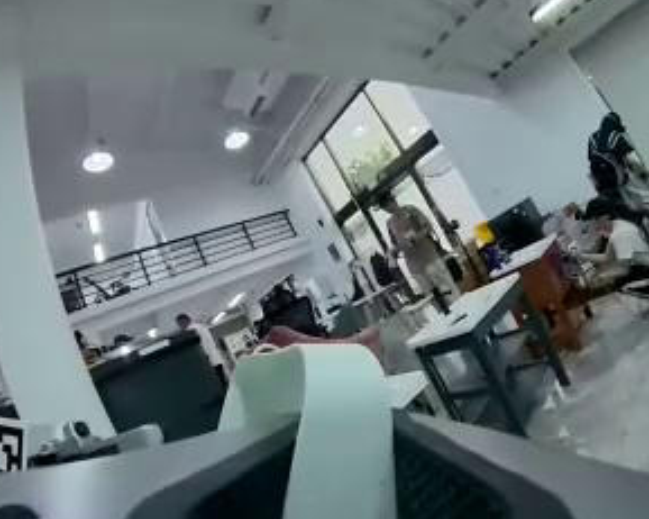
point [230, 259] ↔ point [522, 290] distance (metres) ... 6.58
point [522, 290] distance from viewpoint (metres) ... 1.77
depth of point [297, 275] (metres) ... 8.95
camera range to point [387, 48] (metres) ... 2.68
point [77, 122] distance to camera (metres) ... 5.10
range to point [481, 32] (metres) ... 2.74
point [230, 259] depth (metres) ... 7.48
